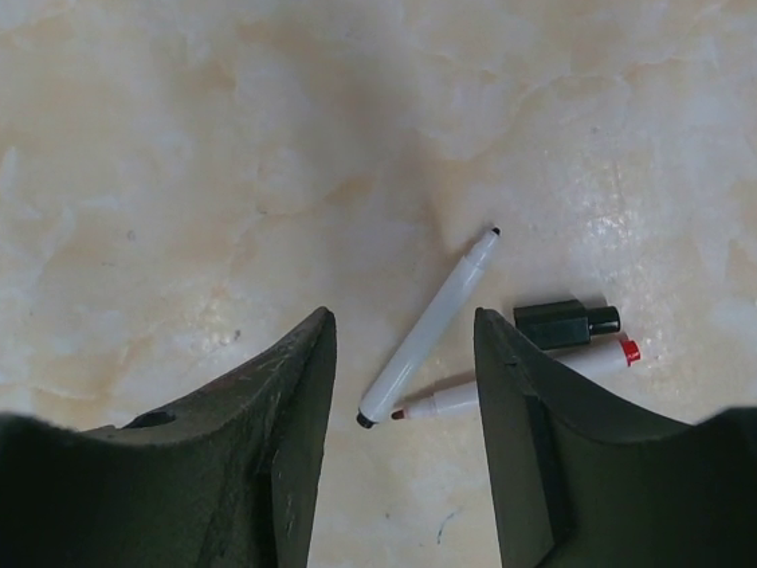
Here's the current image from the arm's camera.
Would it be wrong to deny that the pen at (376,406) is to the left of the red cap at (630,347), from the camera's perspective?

Yes

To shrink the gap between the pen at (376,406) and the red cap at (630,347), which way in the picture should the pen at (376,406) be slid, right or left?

Right

